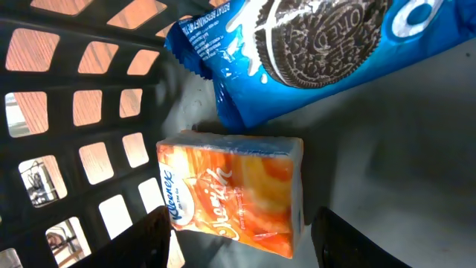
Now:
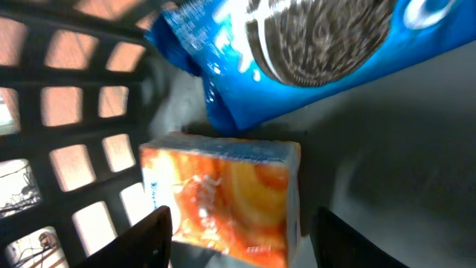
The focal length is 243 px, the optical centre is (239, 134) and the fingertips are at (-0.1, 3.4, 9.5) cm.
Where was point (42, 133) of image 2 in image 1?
[67, 132]
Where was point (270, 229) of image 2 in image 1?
[276, 216]
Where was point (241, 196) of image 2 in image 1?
[250, 186]
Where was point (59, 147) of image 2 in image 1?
[81, 144]
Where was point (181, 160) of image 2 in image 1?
[195, 155]
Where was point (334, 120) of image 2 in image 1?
[333, 118]
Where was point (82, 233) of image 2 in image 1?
[104, 223]
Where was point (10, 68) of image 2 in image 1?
[41, 74]
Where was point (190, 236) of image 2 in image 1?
[203, 225]
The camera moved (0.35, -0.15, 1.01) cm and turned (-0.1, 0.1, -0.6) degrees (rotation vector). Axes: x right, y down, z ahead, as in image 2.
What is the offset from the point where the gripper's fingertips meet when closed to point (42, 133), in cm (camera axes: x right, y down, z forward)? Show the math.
In image 1: (67, 132)
Lens distortion: small
With the camera's turn undone = (67, 132) rotated by (0.1, -0.1, 0.6) degrees = (66, 130)
Disparity in x = 66 - 42 = 24 px
Pixels from centre = 66 - 239 = -173 px
Depth = (focal length * move right - pixels from centre * move ahead) / disparity = (243 * 0.35 - (-173) * 1.01) / 24 = (85.05 - (-174.73)) / 24 = 259.78 / 24 = 10.8 cm
Right of the camera: about -8.9 cm
Down from the camera: about 0.0 cm
From the fingertips = (right, down, depth) - fingertips = (-8.9, 0.0, 10.8) - (-0.1, 3.4, 9.5) = (-8.8, -3.4, 1.3) cm
Between the fingers? no
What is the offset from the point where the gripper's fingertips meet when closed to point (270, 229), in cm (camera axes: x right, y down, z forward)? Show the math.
In image 1: (276, 216)
Lens distortion: small
With the camera's turn undone = (276, 216) rotated by (0.1, -0.1, 0.6) degrees = (275, 216)
Disparity in y = 216 - 229 = -13 px
Pixels from centre = 216 - 134 = 82 px
Depth = (focal length * move down - pixels from centre * move ahead) / disparity = (243 * (-0.15) - 82 * 1.01) / (-13) = (-36.45 - 82.82) / (-13) = -119.27 / (-13) = 9.2 cm
Right of the camera = (x - centre x) * depth / focal length = (270 - 239) * 9.2 / 243 = 1.2 cm
Down from the camera = (y - centre y) * depth / focal length = (229 - 134) * 9.2 / 243 = 3.6 cm
From the fingertips = (right, down, depth) - fingertips = (1.2, 3.6, 9.2) - (-0.1, 3.4, 9.5) = (1.3, 0.2, -0.3) cm
Between the fingers? yes
